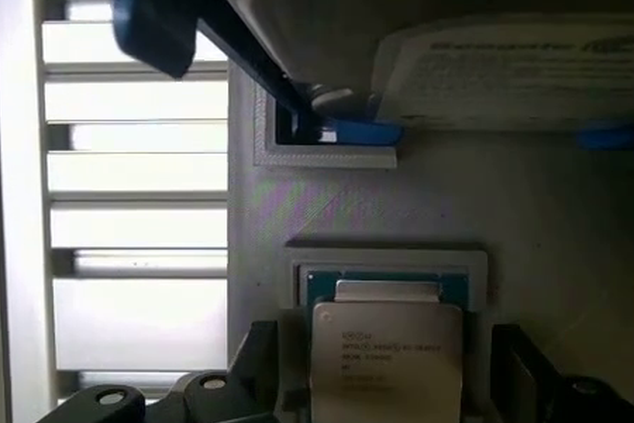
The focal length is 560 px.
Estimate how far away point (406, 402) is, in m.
0.152
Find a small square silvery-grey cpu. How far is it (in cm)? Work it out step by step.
Pixel: (385, 357)
Opposite edges: (310, 368), (461, 368)
Span in the image = 461 - 310 = 151 px
True span ~ 4.1 cm
Distance from the camera = focal length * true span / span in the image = 560 * 4.1 / 151 = 15.2 cm
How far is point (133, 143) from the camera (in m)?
0.173
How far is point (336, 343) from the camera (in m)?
0.152
